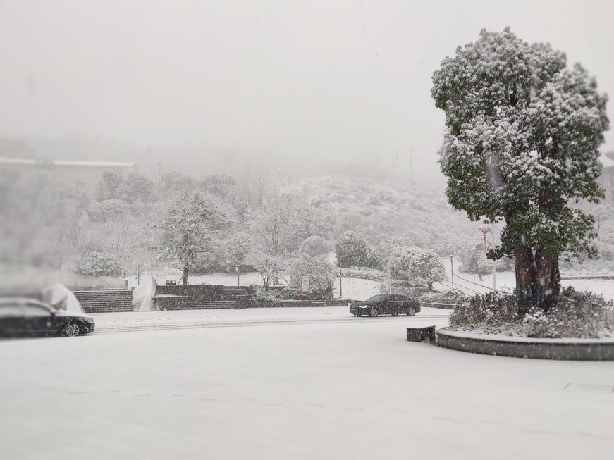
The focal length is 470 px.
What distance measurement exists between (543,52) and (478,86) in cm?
108

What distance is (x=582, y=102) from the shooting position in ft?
18.5

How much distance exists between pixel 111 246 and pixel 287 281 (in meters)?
11.2

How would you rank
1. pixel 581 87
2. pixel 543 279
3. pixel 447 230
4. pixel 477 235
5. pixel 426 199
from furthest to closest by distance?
pixel 426 199 > pixel 447 230 > pixel 477 235 > pixel 543 279 > pixel 581 87

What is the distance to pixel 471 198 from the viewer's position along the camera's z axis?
7.40 metres

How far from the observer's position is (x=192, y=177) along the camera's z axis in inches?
1466

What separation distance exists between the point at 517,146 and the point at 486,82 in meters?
1.27

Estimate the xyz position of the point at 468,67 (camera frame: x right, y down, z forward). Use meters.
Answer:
(2.52, -2.54, 7.42)

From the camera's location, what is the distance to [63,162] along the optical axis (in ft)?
2.82

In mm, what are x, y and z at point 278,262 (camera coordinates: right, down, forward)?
(-1446, 1634, 23730)

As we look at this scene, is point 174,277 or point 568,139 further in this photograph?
point 174,277

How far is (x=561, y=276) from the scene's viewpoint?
289 inches

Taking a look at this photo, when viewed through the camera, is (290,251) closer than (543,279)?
No

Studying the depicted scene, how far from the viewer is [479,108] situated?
23.8 ft

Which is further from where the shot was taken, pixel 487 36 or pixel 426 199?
pixel 426 199

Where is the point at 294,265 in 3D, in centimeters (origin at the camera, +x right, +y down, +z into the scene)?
(-62, 177, 2323)

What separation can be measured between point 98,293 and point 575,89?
1826cm

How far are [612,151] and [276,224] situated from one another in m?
22.4

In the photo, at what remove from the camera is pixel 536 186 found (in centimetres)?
643

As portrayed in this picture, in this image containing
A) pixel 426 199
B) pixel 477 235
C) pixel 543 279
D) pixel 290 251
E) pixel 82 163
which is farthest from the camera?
pixel 426 199

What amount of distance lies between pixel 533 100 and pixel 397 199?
1261 inches

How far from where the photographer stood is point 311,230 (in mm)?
29861

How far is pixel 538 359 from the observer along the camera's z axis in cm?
598
